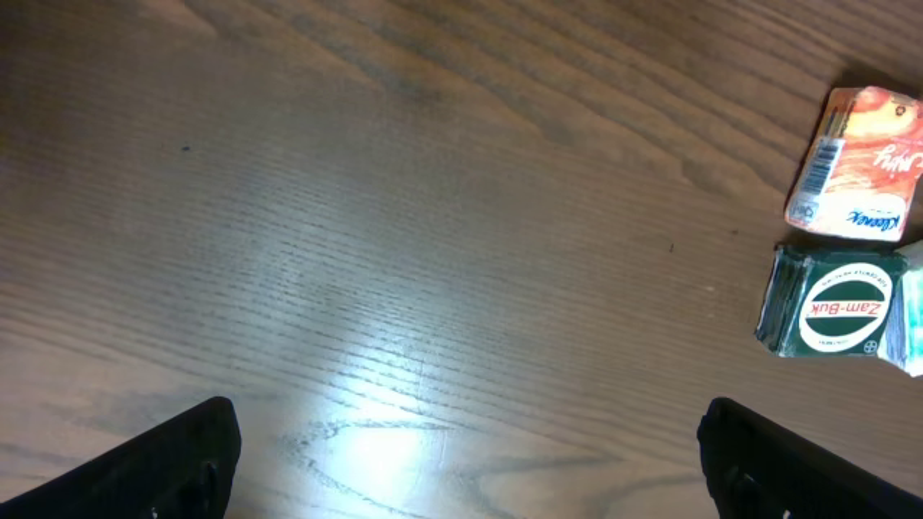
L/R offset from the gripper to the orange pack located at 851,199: 7.9 inches right
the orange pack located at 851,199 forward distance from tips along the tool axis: 6.3 inches
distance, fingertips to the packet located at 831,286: 10.3 inches
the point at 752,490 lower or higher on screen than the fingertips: lower
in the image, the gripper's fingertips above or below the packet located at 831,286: below
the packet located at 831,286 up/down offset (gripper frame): 2.1 inches down
